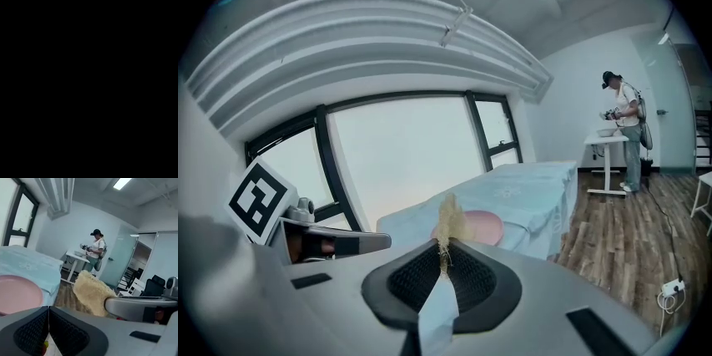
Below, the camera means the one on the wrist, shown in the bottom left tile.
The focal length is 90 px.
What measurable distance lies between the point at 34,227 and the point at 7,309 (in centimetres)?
208.5

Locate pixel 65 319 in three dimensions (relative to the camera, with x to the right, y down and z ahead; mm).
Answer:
(-17, 47, 74)

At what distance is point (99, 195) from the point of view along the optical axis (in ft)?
8.427

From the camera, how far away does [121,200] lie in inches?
108.59

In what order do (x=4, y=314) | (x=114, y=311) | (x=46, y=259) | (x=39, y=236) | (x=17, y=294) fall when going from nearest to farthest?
(x=114, y=311)
(x=4, y=314)
(x=17, y=294)
(x=46, y=259)
(x=39, y=236)

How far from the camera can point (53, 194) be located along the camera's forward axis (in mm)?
1505

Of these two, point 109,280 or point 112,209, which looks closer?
point 112,209

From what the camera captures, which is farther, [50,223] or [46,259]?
[50,223]

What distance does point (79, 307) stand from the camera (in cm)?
163.4

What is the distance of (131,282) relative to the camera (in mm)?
3798

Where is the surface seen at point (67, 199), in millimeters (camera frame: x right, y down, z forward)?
(-333, -1453, 1667)

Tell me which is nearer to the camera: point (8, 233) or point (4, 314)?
point (4, 314)

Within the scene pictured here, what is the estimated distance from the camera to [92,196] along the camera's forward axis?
253.2 centimetres

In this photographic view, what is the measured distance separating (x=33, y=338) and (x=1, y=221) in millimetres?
1525

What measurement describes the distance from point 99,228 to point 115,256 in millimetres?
1005

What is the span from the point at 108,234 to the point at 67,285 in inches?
78.20

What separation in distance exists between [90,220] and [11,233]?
2242 millimetres

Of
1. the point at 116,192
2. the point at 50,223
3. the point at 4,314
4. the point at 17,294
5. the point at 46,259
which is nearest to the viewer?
the point at 4,314

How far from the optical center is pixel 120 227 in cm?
299.1

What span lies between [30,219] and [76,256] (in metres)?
1.370

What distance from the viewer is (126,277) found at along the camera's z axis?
394.9cm

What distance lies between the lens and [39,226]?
5.773ft

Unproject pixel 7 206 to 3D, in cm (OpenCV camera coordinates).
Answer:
(-107.5, -89.6, 78.5)
